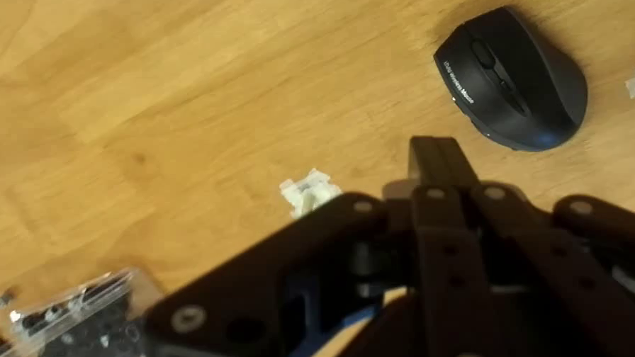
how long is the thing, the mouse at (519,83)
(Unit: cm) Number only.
10.0

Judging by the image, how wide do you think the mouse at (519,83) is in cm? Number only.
6.9

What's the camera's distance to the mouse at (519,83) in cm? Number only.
30.6

